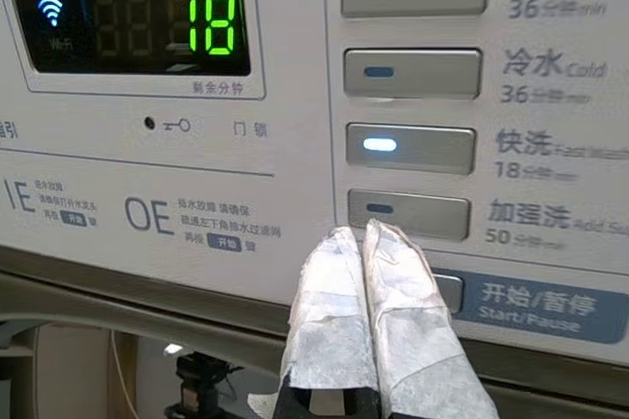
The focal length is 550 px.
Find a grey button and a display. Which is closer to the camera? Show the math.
Grey button: at (416, 74), depth: about 11.8 cm
Display: at (129, 19), depth: about 14.4 cm
Comparison: 11.8 < 14.4
Closer: grey button
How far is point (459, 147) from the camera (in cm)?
12.2
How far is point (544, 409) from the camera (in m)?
0.15
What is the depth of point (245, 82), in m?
0.14
